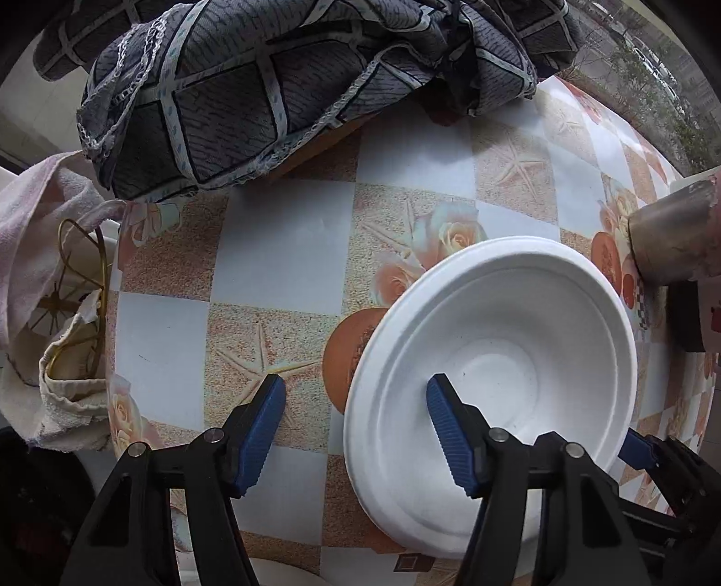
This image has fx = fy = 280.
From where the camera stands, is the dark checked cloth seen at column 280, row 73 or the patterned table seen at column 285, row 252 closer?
The dark checked cloth is closest.
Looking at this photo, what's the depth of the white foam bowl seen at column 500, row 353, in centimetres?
12.3 cm, roughly.
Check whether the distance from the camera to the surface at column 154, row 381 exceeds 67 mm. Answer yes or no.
yes
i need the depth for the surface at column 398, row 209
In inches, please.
It's 5.0 in away.
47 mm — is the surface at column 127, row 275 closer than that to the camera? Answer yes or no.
no
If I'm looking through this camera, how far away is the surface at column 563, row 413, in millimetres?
Roughly 110 mm from the viewpoint.
